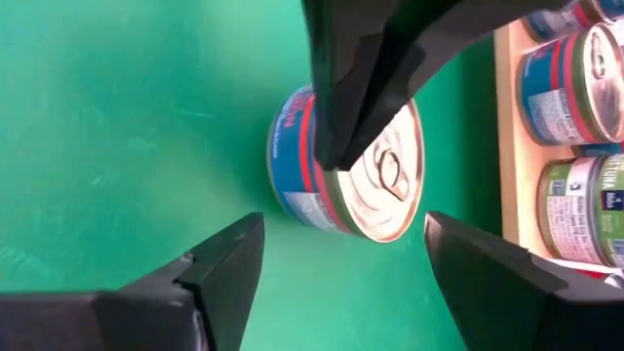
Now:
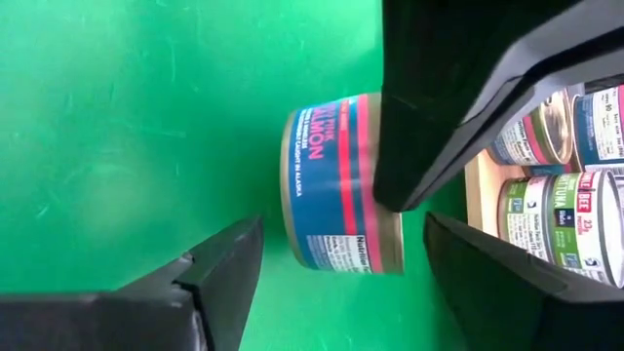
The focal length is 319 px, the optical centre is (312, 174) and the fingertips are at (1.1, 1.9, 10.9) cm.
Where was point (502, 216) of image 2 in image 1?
[542, 199]
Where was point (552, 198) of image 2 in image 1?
[599, 179]
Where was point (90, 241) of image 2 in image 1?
[129, 214]
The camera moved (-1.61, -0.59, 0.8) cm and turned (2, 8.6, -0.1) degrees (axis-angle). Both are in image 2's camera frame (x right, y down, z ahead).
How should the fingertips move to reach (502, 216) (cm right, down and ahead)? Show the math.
Same point in image 1: (542, 199)
Lens distortion: small
With the camera's turn undone = (542, 199) rotated by (-2, -8.6, 0.1) degrees = (476, 208)
Shift in x = 476 - 502 = -26 px
Pixels from centre = 476 - 312 = 164 px
Depth = (focal length × move right - pixels from centre × move ahead) / shift = (319 × (-1.61) - 164 × 0.8) / (-26) = (-513.59 - 131.2) / (-26) = -644.79 / (-26) = 24.8 cm
Right of the camera ≈ 15.0 cm
Down from the camera ≈ 3.3 cm
From the fingertips = (right, down, depth) - fingertips = (15.0, 3.3, 24.8) - (1.1, 1.9, 10.9) = (13.9, 1.4, 13.9) cm
Between the fingers? no
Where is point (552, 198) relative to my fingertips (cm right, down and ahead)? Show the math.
Same point in image 1: (599, 179)
Lens distortion: small
With the camera's turn undone = (599, 179) rotated by (-2, -8.6, 0.1) degrees = (522, 189)
Shift in x = 522 - 552 = -30 px
Pixels from centre = 522 - 312 = 210 px
Depth = (focal length × move right - pixels from centre × move ahead) / shift = (319 × (-1.61) - 210 × 0.8) / (-30) = (-513.59 - 168) / (-30) = -681.59 / (-30) = 22.7 cm
Right of the camera ≈ 17.3 cm
Down from the camera ≈ 1.7 cm
From the fingertips = (right, down, depth) - fingertips = (17.3, 1.7, 22.7) - (1.1, 1.9, 10.9) = (16.2, -0.2, 11.8) cm
Between the fingers? no
